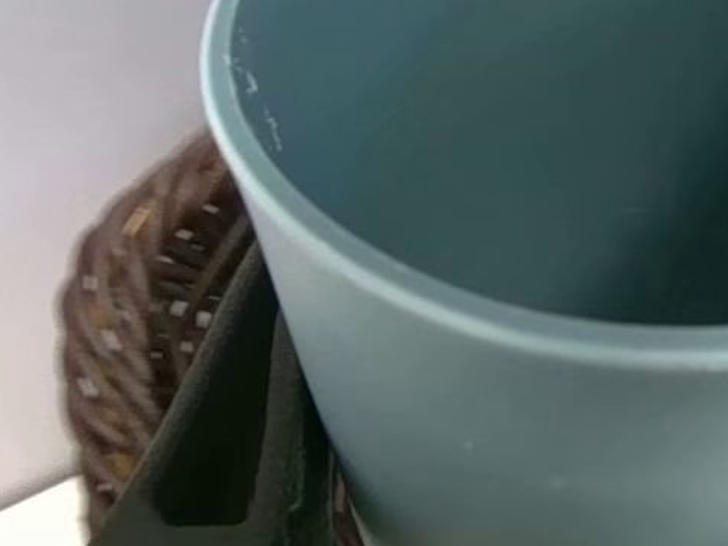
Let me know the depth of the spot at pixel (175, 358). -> About 6.8 in from the camera.
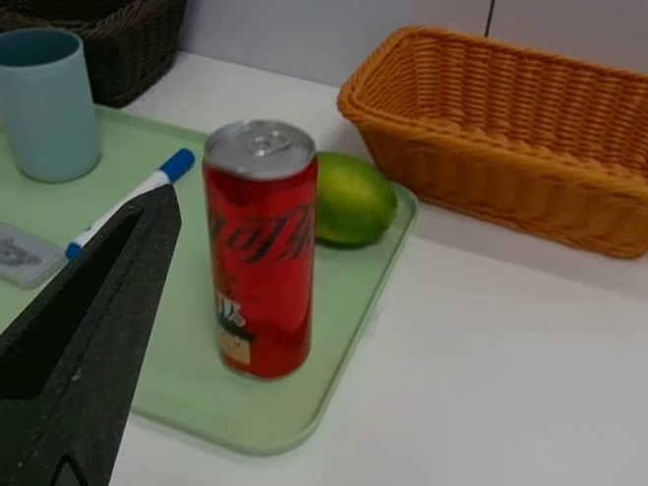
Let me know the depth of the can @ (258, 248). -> About 12.3 in from the camera.
